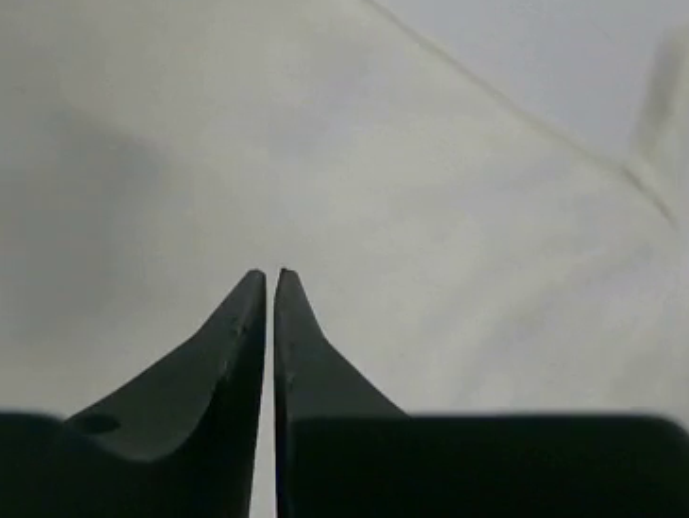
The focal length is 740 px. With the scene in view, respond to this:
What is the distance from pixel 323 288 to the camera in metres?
0.263

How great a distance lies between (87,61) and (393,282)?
0.143 metres

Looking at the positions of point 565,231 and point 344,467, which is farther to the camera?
point 565,231

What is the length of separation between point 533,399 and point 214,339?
0.295 meters

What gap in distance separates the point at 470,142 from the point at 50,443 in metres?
0.255

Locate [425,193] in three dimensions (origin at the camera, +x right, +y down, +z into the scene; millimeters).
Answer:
(29, -24, 273)

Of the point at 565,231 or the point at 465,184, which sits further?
the point at 565,231

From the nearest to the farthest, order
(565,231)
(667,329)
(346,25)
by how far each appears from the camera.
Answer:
(346,25) < (565,231) < (667,329)

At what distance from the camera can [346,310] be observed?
27.4 cm

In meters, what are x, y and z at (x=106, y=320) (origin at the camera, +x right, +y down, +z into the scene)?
(-0.071, 0.018, 0.218)

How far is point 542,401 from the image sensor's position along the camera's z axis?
0.380m

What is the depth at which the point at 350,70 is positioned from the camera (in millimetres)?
231

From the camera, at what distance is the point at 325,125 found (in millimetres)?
235

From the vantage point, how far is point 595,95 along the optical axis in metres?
0.307

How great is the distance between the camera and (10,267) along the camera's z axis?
19.4 cm

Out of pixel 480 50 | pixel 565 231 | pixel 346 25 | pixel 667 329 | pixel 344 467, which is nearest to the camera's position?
pixel 344 467

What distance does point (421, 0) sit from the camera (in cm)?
23.6

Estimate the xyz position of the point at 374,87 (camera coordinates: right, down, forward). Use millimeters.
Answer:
(10, -56, 239)

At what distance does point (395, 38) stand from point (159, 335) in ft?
0.395

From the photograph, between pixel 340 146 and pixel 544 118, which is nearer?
pixel 340 146

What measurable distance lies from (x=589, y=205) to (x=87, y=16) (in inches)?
9.36

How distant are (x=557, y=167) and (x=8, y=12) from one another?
223mm

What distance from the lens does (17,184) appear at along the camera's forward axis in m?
0.186
